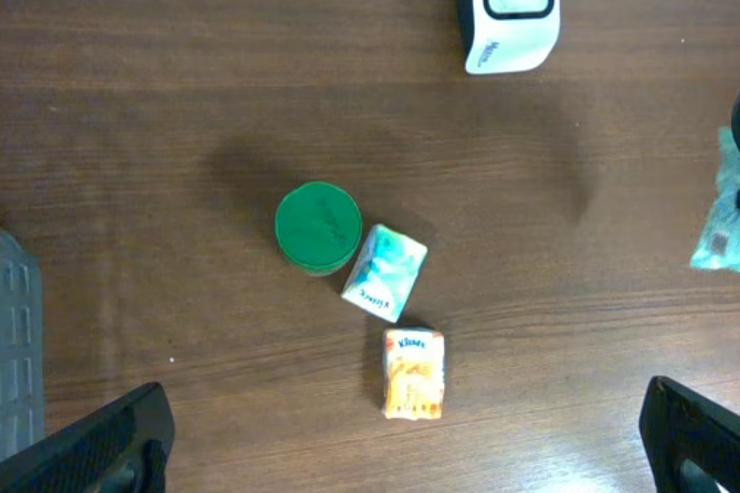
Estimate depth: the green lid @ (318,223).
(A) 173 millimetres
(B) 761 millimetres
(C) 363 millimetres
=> (C)
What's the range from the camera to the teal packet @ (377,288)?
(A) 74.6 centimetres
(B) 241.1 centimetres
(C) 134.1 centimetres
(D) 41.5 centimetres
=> (D)
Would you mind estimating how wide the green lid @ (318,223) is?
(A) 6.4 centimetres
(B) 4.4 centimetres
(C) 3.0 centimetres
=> (A)
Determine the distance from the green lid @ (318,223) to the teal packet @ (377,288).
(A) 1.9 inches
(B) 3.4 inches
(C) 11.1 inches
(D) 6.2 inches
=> (B)
